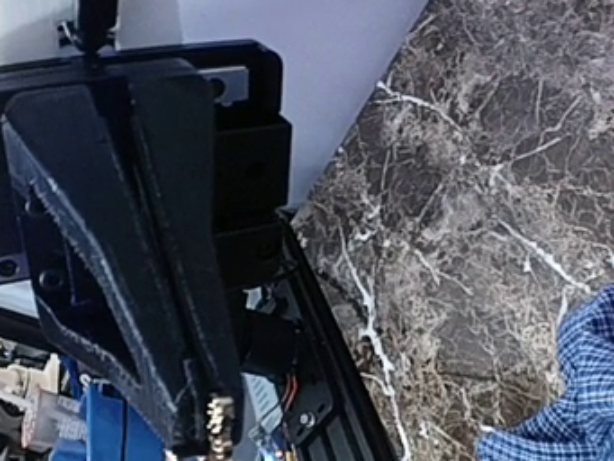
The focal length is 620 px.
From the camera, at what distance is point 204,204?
11.4cm

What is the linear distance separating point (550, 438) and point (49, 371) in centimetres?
126.0

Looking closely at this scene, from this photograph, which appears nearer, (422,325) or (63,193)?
(63,193)

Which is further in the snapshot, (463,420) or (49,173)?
(463,420)

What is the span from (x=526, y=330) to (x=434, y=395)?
0.09 meters

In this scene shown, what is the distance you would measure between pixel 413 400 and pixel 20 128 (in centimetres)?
40.6

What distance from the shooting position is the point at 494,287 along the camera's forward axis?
43.4 centimetres

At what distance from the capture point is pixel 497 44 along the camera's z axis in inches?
19.82

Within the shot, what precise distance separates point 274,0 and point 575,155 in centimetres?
33.7

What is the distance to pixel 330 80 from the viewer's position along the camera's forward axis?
0.65 metres

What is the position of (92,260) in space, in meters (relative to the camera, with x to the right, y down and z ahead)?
(-0.039, 0.006, 0.107)

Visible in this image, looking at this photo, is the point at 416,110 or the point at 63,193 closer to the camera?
the point at 63,193

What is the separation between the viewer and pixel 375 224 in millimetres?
582

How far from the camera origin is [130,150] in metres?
0.12

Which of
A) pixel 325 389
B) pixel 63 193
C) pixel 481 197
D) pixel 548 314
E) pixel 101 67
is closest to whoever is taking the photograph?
pixel 63 193

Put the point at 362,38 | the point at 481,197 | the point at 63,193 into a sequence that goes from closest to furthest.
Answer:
the point at 63,193, the point at 481,197, the point at 362,38

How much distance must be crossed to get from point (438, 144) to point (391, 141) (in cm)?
7.1

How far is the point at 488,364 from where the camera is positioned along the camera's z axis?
41.5 cm

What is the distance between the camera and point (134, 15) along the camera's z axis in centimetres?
14.8

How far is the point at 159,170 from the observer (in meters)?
0.12

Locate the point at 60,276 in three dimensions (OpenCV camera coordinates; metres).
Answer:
(-0.060, 0.012, 0.143)

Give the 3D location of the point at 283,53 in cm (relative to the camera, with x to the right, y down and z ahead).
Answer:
(-2.2, -18.3, 62.0)

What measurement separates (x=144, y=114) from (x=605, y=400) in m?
0.20
